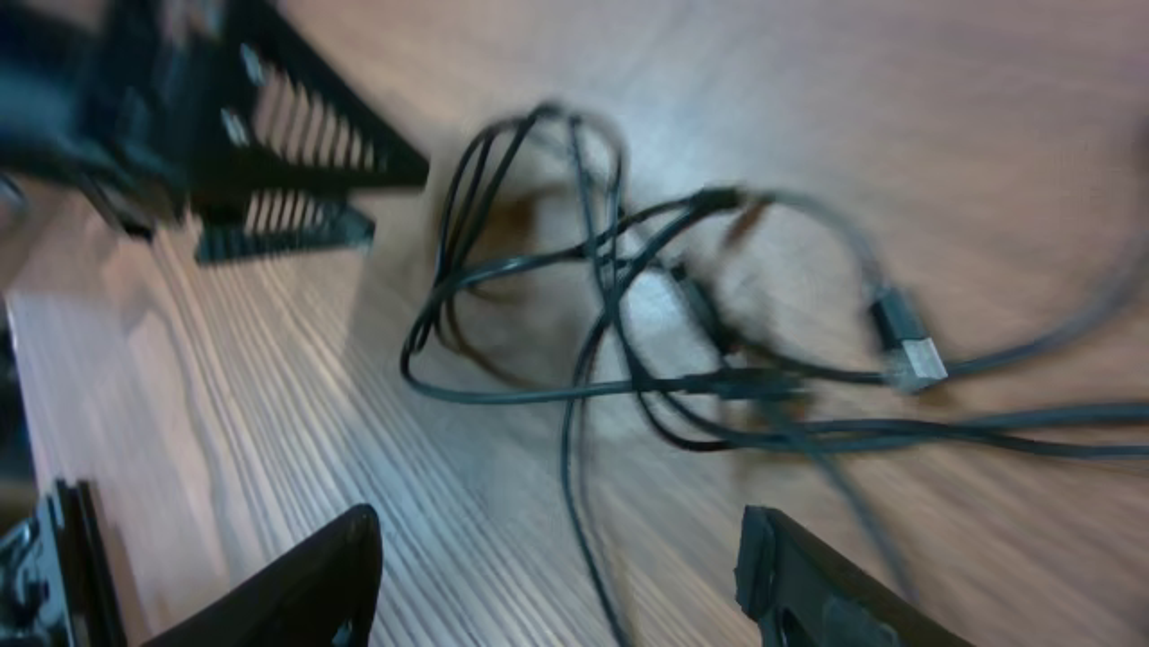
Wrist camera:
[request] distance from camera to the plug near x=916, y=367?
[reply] 16.5 centimetres
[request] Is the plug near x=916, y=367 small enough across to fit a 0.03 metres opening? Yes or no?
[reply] Yes
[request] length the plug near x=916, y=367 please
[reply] 2.9 centimetres
